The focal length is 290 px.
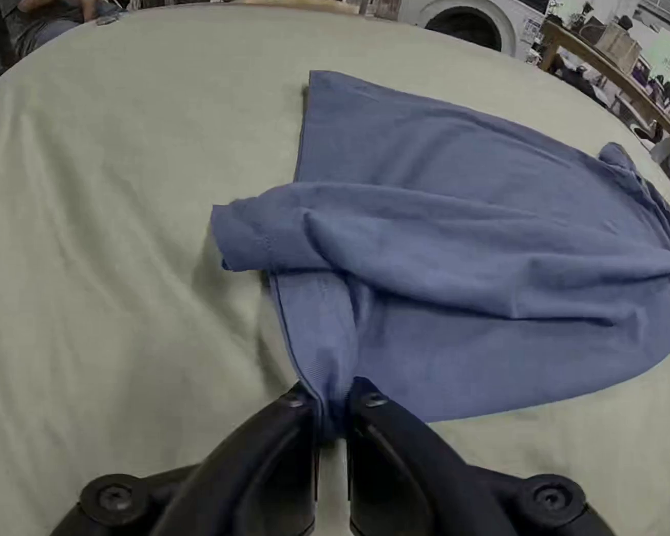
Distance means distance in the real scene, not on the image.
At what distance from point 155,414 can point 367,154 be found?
217 millimetres

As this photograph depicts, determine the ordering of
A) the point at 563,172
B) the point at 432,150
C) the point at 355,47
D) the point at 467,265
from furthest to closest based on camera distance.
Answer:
1. the point at 355,47
2. the point at 563,172
3. the point at 432,150
4. the point at 467,265

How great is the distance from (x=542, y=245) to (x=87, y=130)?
1.326 feet

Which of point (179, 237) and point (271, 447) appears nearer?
point (271, 447)

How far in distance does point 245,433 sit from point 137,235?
129 mm

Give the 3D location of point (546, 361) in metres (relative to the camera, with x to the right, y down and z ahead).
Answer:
(0.139, 0.064, 0.155)

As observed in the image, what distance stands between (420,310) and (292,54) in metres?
0.344

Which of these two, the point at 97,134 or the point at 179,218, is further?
the point at 97,134

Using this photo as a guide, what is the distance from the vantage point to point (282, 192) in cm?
17.0

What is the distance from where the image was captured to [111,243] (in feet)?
0.458

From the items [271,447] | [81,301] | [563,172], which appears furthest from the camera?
[563,172]

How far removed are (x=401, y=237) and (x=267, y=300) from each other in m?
0.088

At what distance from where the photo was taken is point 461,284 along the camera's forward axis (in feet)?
0.536

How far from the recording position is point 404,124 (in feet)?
0.796

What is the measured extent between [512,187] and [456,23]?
1056 millimetres

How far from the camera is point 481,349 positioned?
0.510 feet

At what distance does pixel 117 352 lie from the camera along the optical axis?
0.373ft

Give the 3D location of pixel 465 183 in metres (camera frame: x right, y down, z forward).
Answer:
(0.108, -0.068, 0.218)

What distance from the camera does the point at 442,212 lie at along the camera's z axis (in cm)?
18.6

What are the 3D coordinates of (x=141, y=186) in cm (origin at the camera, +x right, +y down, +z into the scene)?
(-12.9, -5.3, 16.2)

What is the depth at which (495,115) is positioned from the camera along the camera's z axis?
279mm

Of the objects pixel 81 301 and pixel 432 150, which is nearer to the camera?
pixel 81 301

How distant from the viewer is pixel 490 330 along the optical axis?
162 mm
